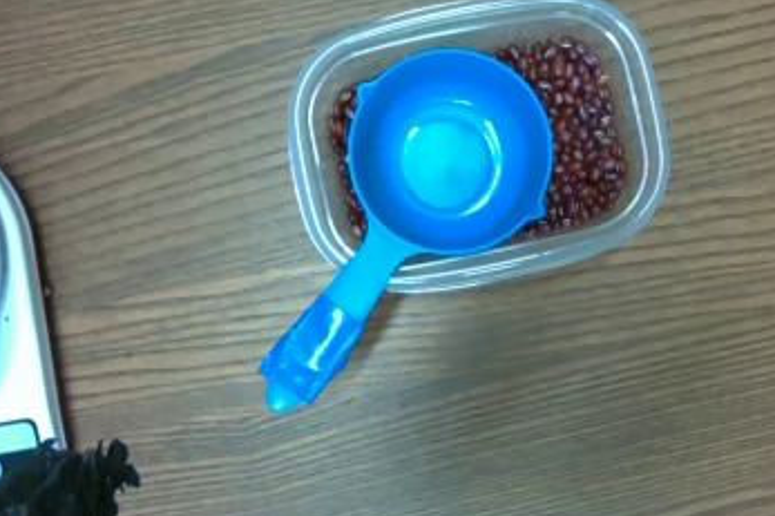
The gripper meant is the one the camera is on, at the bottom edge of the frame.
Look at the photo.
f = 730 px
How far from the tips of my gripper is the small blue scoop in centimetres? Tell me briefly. My estimate: 25.2 centimetres.
